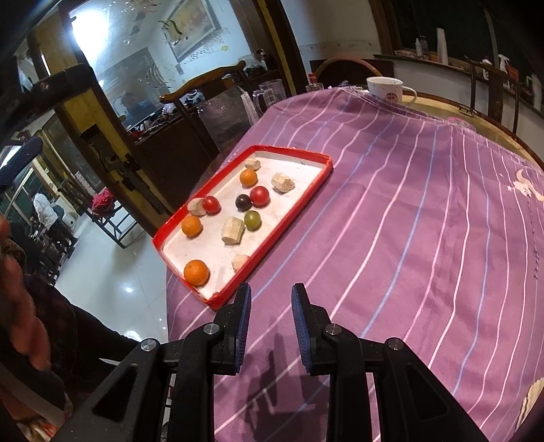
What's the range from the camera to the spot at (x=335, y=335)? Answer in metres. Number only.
0.073
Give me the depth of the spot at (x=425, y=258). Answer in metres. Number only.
0.199
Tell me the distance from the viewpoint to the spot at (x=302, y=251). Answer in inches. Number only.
10.4
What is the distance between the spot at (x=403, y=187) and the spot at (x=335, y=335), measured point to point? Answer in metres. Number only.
0.289
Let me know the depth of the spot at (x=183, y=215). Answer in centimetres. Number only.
38.0
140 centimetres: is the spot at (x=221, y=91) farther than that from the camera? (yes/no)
No.
